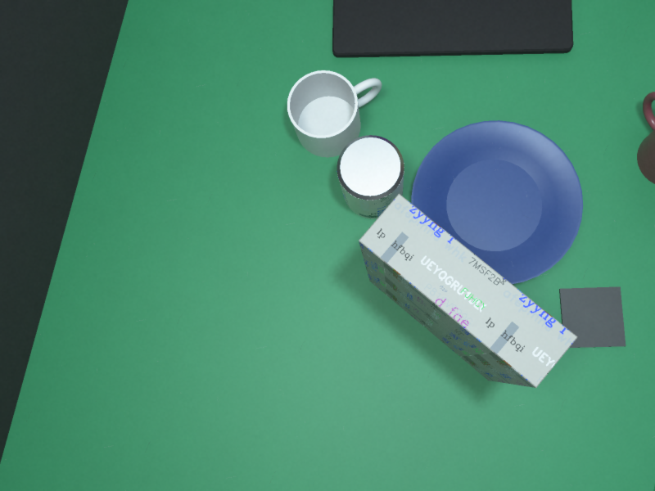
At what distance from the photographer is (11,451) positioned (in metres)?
0.89

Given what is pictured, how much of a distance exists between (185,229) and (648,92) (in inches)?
23.55

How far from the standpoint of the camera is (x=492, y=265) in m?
0.86

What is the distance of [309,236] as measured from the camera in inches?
35.28

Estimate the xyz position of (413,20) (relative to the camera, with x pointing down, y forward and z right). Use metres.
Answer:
(-0.287, 0.918, 0.110)

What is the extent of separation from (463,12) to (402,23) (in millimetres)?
77

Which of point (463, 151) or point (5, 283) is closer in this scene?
point (5, 283)

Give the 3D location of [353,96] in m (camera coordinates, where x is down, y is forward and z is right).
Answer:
(-0.177, 0.854, 0.031)

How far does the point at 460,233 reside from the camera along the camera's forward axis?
0.88m

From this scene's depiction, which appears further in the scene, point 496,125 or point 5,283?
point 496,125

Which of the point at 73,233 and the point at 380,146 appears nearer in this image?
the point at 380,146

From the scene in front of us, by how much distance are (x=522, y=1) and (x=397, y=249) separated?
48.3cm

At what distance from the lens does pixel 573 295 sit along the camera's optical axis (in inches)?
33.52

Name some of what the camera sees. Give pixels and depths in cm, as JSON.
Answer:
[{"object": "mug", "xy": [327, 110], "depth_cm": 91.6}, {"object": "tile", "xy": [594, 316], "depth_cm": 84.5}, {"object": "can", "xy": [370, 174], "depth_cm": 78.9}, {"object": "plate", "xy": [503, 195], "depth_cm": 87.9}]

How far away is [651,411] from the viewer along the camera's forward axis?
2.712 feet

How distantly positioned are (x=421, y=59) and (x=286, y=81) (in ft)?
0.57

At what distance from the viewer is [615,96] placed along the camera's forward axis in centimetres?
89.0

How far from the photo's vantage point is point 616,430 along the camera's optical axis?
0.83 meters
